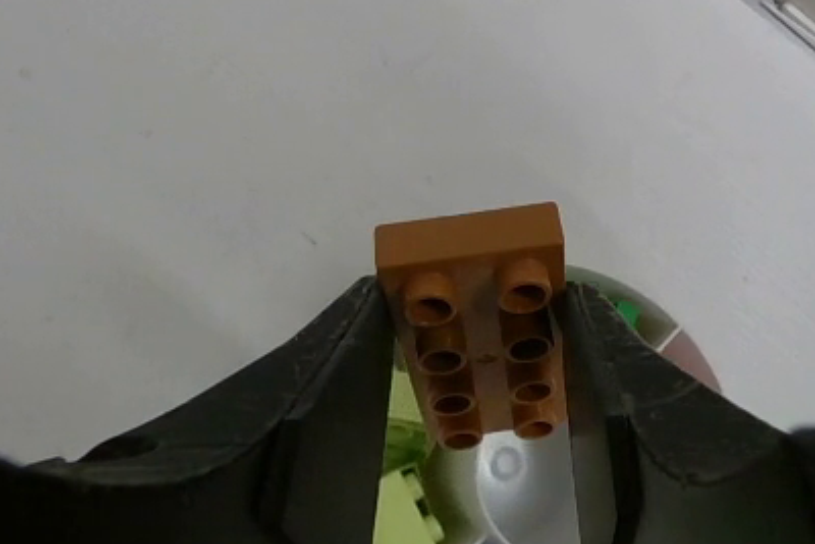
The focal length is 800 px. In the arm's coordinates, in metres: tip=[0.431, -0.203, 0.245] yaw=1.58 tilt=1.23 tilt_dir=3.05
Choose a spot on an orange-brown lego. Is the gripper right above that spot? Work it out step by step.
Orange-brown lego: pixel (471, 282)
Spot straight below the gripper: (475, 298)
Gap right in the picture ≈ -0.003 m
Gap up in the picture ≈ 0.000 m
Picture right, in the arm's axes = (cos(yaw), sin(yaw)) = (cos(1.58), sin(1.58)) = (-0.009, 1.000)
Picture up, in the arm's axes = (-sin(yaw), cos(yaw)) = (-1.000, -0.009)
Move = gap right * picture right + gap up * picture up = -0.003 * (-0.009, 1.000) + 0.000 * (-1.000, -0.009) = (0.000, -0.003) m
Target = tip + move = (0.431, -0.203) + (0.000, -0.003) = (0.431, -0.206) m
Length of the move = sqrt(0.000^2 + (-0.003)^2) = 0.003 m
Lined up (within 0.02 m)? 0.003 < 0.02, so yes
